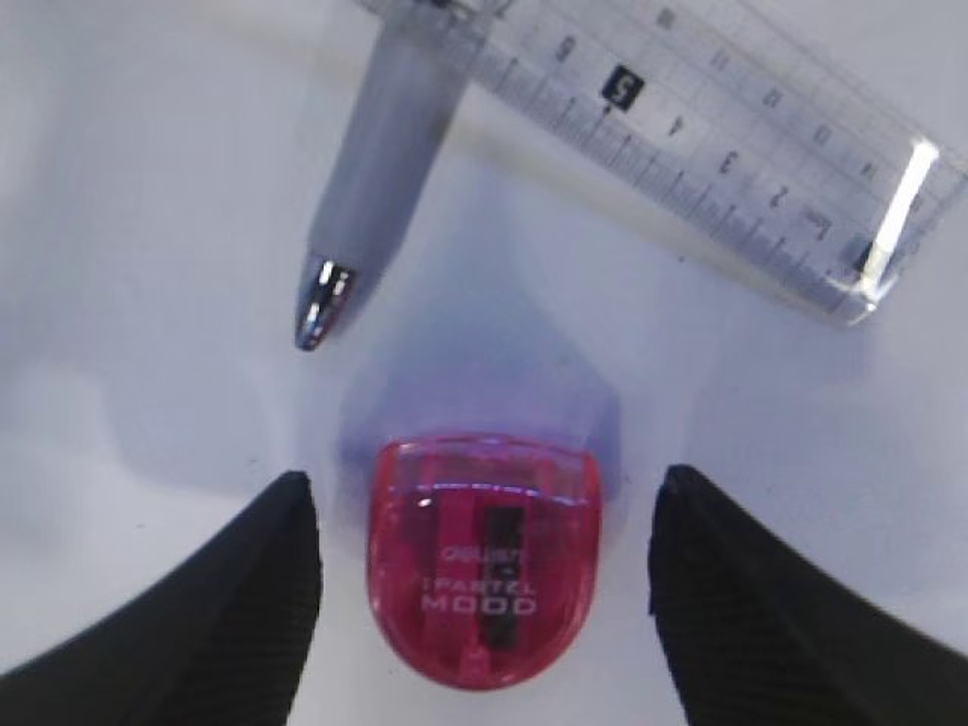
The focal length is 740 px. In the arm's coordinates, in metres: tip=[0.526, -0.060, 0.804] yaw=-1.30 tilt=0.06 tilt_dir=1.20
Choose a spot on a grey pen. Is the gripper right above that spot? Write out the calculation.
Grey pen: at (380, 167)
Going straight down, the gripper lands at: (480, 489)
Offset right in the image ≈ -0.015 m
Offset up in the image ≈ 0.051 m
Image right, in the arm's axes = (cos(yaw), sin(yaw)) = (cos(-1.30), sin(-1.30)) = (0.267, -0.964)
Image up, in the arm's axes = (-sin(yaw), cos(yaw)) = (0.964, 0.267)
Move = offset right · image right + offset up · image up = -0.015 · (0.267, -0.964) + 0.051 · (0.964, 0.267) = (0.045, 0.028) m
Goal = tip + move = (0.526, -0.060) + (0.045, 0.028) = (0.571, -0.032) m
Length of the move = √(0.045² + 0.028²) = 0.053 m
Lined up (within 0.02 m)? 0.053 ≥ 0.02, so no
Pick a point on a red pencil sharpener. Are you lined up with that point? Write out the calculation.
Red pencil sharpener: at (484, 555)
Going straight down, the gripper lands at: (480, 489)
Offset right in the image ≈ 0.000 m
Offset up in the image ≈ -0.006 m
Image right, in the arm's axes = (cos(yaw), sin(yaw)) = (cos(-1.30), sin(-1.30)) = (0.267, -0.964)
Image up, in the arm's axes = (-sin(yaw), cos(yaw)) = (0.964, 0.267)
Move = offset right · image right + offset up · image up = 0.000 · (0.267, -0.964) + (-0.006) · (0.964, 0.267) = (-0.006, -0.002) m
Goal = tip + move = (0.526, -0.060) + (-0.006, -0.002) = (0.520, -0.062) m
Length of the move = √((-0.006)² + (-0.002)²) = 0.006 m
Lined up (within 0.02 m)? 0.006 < 0.02, so yes
